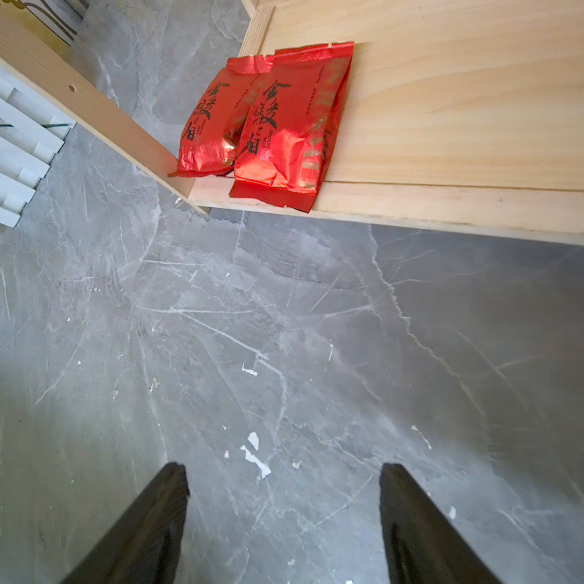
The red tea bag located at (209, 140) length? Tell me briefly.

3.8 in, roughly.

